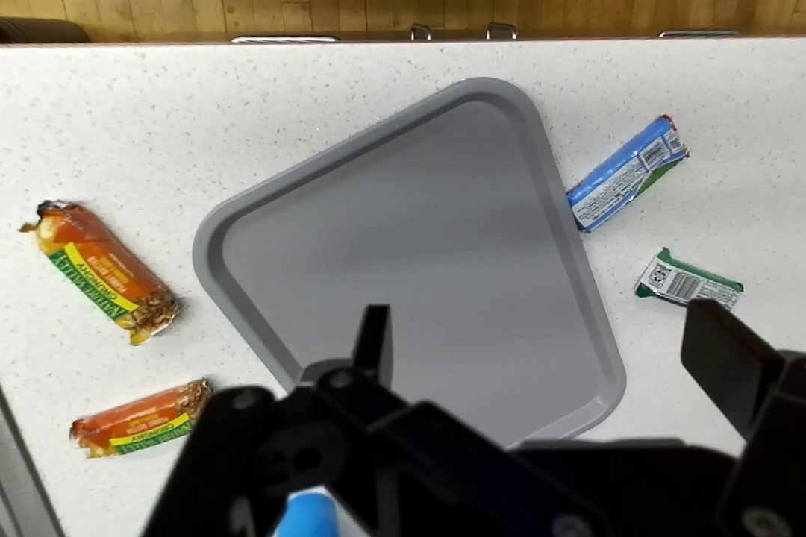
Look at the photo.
Tell me if the blue bar at column 625, row 175 is wider than 7.5 centimetres.
Options: Yes | No
No
Camera distance of the green bar at column 689, row 281?
Options: 104.9 centimetres | 15.5 centimetres | 55.5 centimetres | 29.3 centimetres
55.5 centimetres
Give me the range from the camera to the tray at column 416, row 261.
Options: 378.2 centimetres | 49.0 centimetres | 96.8 centimetres | 191.4 centimetres
49.0 centimetres
What depth does the camera see the blue bar at column 625, row 175 at?
Options: 48.4 centimetres | 22.7 centimetres
48.4 centimetres
Based on this photo, what's the distance between the green bar at column 689, row 281 and the blue bar at column 625, row 175?
Options: 15.0 centimetres | 5.4 centimetres | 9.0 centimetres
15.0 centimetres
How long is the blue bar at column 625, row 175 from one end to the other?
Options: 5.4 centimetres | 11.6 centimetres | 2.5 centimetres
11.6 centimetres
